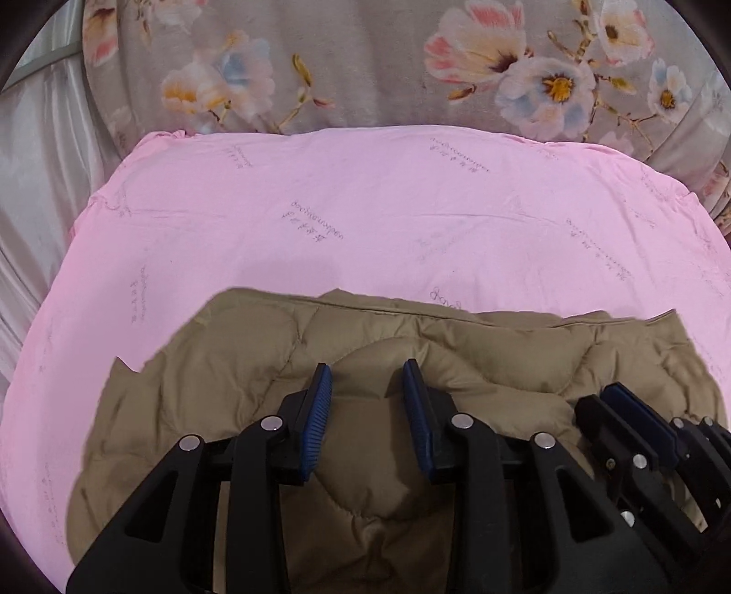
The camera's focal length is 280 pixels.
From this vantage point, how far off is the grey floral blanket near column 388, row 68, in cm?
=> 36
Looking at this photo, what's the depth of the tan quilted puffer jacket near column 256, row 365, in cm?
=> 12
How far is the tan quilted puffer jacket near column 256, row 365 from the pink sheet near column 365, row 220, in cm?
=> 22
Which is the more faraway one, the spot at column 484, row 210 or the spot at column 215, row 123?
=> spot at column 215, row 123
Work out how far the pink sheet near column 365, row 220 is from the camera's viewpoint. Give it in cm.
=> 31
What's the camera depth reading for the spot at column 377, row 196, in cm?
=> 33
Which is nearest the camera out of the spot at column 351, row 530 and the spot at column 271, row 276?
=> spot at column 351, row 530
